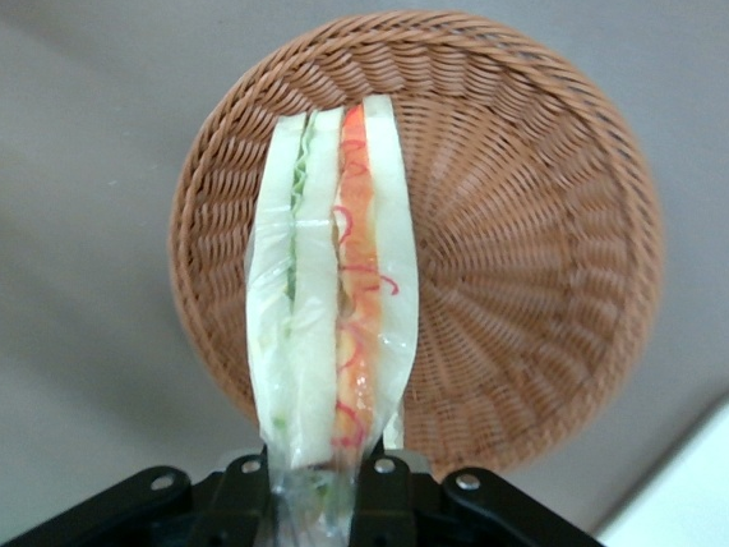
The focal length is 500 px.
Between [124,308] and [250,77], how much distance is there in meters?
0.219

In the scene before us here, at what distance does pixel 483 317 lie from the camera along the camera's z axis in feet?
1.111

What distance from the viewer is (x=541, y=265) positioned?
0.323 m

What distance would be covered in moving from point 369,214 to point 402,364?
4.9 cm

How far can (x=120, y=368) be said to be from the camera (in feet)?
1.333

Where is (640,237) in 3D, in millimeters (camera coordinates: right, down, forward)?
(150, -20, 266)

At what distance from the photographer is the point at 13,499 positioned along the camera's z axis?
0.460 meters

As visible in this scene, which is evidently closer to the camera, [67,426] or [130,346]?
[130,346]

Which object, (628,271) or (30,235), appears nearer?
(628,271)

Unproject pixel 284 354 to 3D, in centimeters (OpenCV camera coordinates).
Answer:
(-2.1, 2.2, 13.3)

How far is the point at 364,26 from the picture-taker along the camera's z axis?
259 mm

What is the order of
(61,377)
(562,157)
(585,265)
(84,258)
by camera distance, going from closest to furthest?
(562,157), (585,265), (84,258), (61,377)

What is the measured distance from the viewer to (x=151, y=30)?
0.330 m

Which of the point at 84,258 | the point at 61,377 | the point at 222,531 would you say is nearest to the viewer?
the point at 222,531

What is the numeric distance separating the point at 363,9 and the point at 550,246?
19.2 centimetres

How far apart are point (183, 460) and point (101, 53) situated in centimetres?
32.3

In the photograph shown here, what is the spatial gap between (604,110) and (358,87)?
0.459 ft

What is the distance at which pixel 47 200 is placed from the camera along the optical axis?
374 millimetres

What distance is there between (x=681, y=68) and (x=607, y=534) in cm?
34.0

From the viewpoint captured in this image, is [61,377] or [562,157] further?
[61,377]

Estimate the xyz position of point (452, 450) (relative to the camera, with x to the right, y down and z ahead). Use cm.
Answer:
(6.0, 11.9, 33.4)

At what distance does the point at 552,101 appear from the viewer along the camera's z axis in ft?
0.858

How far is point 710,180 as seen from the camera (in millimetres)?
309
